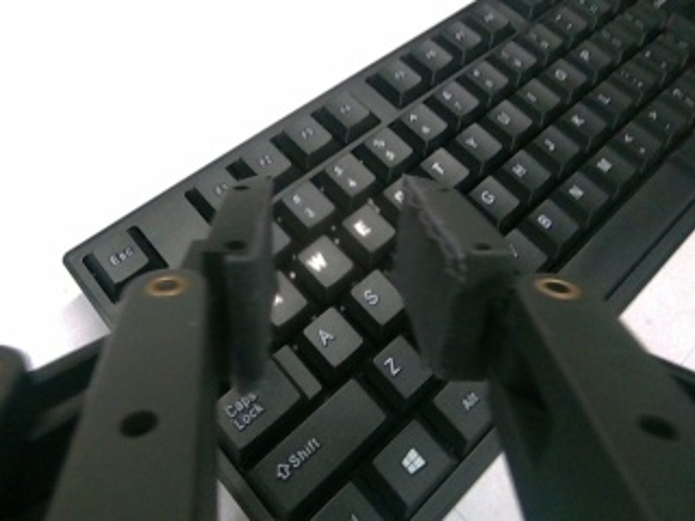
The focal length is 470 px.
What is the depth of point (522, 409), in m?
0.072
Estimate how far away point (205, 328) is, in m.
0.070
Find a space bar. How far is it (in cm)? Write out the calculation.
Pixel: (635, 229)
Edges: (614, 215), (651, 249)
Size in pixels = √((651 - 614)² + (249 - 215)²) = 50 px
True size ≈ 1.6 cm
Depth = focal length × true size / size in pixels = 470 × 1.6 / 50 = 15.0 cm
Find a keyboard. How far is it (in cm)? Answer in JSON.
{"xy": [574, 109], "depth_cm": 18.1}
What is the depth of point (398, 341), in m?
0.137
